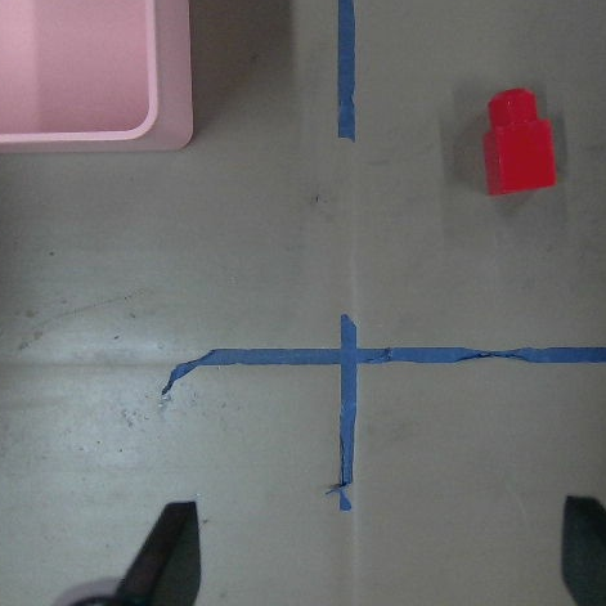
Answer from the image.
Operator: In the wrist camera image, what side-to-side and up-down translation aligns the tool tip with the red block? Tell me briefly.
Robot: Needs 0.090 m to the right and 0.123 m up to point at the red block.
Operator: How far must the end effector move forward until its tips are level with the red block? Tell me briefly.
Robot: 0.183 m along the approach axis.
